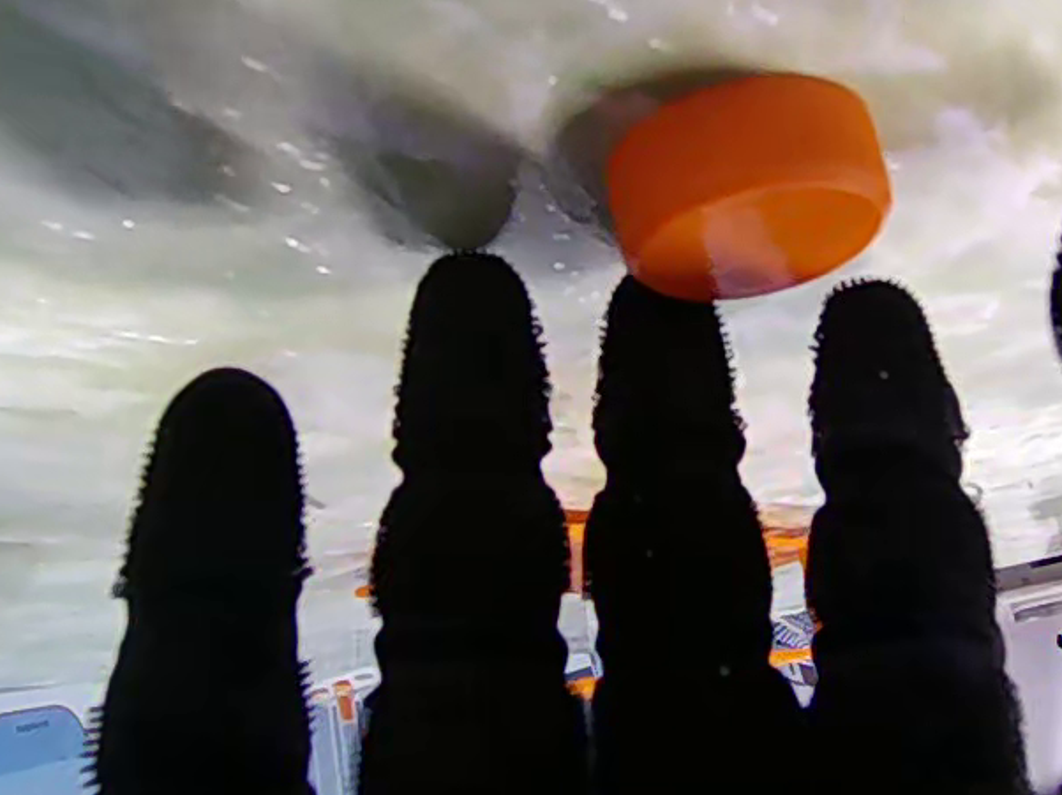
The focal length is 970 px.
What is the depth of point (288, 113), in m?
0.100
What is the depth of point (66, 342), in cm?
13.9
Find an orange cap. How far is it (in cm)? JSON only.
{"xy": [741, 171], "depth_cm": 10.2}
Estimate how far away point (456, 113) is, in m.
0.105
